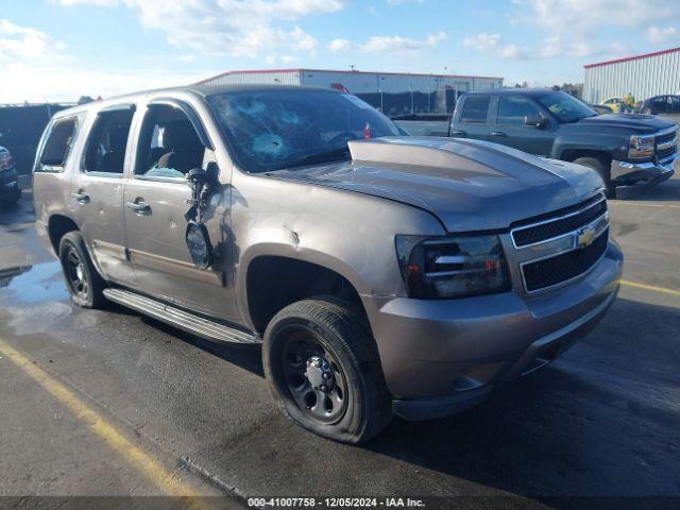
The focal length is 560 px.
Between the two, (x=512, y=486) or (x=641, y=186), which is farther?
(x=641, y=186)

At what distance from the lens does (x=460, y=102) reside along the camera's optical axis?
10.5 meters

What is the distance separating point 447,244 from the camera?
8.16 feet

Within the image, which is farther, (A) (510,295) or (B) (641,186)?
(B) (641,186)

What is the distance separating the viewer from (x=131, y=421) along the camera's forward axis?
135 inches

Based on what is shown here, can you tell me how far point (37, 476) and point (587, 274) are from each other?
3075 millimetres

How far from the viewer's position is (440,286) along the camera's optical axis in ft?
8.14

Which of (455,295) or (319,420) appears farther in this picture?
(319,420)

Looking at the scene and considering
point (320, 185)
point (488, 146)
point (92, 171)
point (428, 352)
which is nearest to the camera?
point (428, 352)

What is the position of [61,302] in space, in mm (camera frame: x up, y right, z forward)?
(-493, -2909, 5863)

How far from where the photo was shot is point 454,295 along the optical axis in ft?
8.18

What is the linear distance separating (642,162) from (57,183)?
8294mm

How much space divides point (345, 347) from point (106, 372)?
2266 millimetres

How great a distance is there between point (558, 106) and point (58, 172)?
26.3 ft

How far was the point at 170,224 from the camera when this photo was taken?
3.72m

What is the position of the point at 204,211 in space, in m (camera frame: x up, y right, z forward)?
(0.26, -0.82, 3.42)

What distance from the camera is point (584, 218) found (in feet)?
9.81

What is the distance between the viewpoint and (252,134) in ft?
11.9

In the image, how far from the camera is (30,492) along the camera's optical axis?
2832 millimetres

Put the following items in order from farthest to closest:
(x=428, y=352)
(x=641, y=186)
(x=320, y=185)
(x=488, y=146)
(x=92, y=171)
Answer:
(x=641, y=186), (x=92, y=171), (x=488, y=146), (x=320, y=185), (x=428, y=352)

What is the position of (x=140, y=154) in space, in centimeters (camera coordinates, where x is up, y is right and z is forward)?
(74, -147, 416)

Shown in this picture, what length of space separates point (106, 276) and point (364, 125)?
255 cm

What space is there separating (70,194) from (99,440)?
252cm
